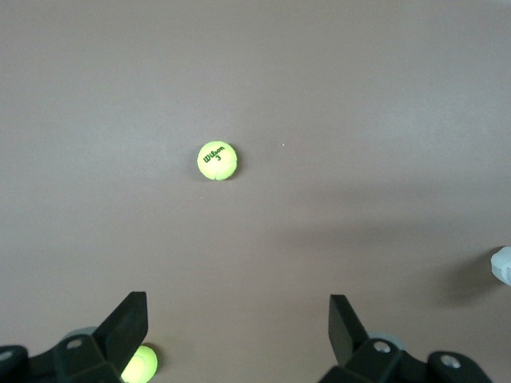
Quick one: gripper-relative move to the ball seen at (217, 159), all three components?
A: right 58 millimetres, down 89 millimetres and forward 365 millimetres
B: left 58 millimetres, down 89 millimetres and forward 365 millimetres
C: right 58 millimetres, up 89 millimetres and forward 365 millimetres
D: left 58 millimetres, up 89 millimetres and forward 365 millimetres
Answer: D
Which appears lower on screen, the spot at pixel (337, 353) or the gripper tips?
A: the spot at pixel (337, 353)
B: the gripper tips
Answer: A
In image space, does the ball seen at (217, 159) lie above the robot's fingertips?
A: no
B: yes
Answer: B
